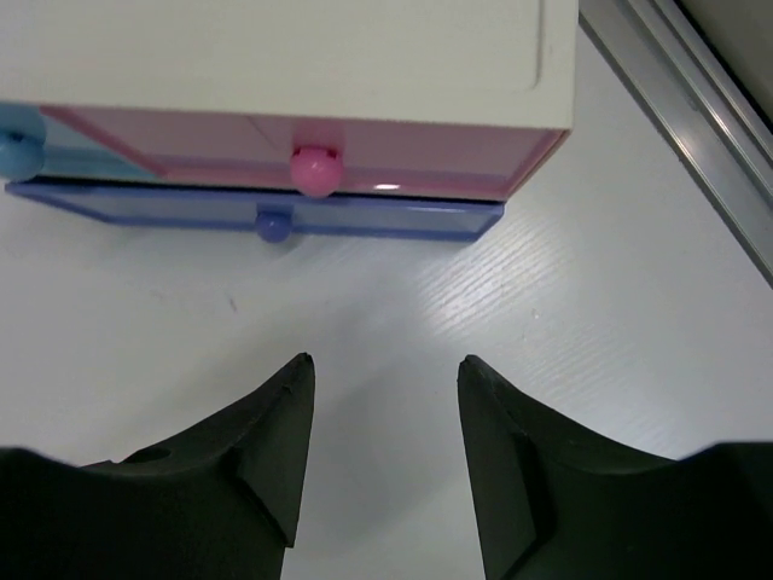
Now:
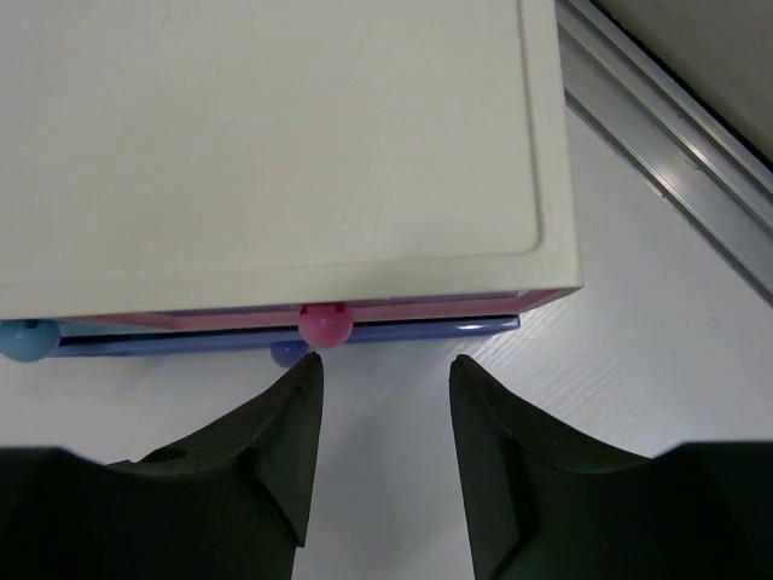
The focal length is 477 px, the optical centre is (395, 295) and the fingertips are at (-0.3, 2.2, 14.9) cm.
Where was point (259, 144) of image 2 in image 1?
out of view
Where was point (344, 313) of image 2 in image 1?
[335, 159]
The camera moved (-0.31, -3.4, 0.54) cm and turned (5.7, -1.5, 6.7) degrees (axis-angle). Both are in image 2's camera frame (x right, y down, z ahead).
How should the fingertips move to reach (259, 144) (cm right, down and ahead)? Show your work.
Same point in image 1: out of view, so can't triangulate
Depth: about 13.4 cm
Right of the camera = (x - centre x) * depth / focal length = (259 - 395) * 13.4 / 477 = -3.8 cm
Down from the camera = (y - centre y) * depth / focal length = (144 - 295) * 13.4 / 477 = -4.2 cm
From the fingertips = (right, down, depth) - fingertips = (-3.8, -4.2, 13.4) - (-0.3, 2.2, 14.9) = (-3.5, -6.4, -1.5) cm
Would closing now pinch that exact spot? no
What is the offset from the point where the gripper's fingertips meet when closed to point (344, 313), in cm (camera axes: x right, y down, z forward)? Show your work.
Same point in image 1: (335, 159)
Lens distortion: small
With the camera's turn undone = (335, 159) rotated by (-5.7, 1.5, -6.7) degrees = (336, 216)
Shift in y = 216 - 313 = -97 px
Pixels from centre = 216 - 295 = -79 px
Depth = (focal length * move down - pixels from centre * move ahead) / shift = (477 * (-3.4) - (-79) * 0.54) / (-97) = (-1621.8 - (-42.66)) / (-97) = -1579.14 / (-97) = 16.3 cm
Right of the camera = (x - centre x) * depth / focal length = (344 - 395) * 16.3 / 477 = -1.7 cm
Down from the camera = (y - centre y) * depth / focal length = (313 - 295) * 16.3 / 477 = 0.6 cm
From the fingertips = (right, down, depth) - fingertips = (-1.7, 0.6, 16.3) - (-0.3, 2.2, 14.9) = (-1.4, -1.6, 1.4) cm
Would closing now pinch that exact spot? no
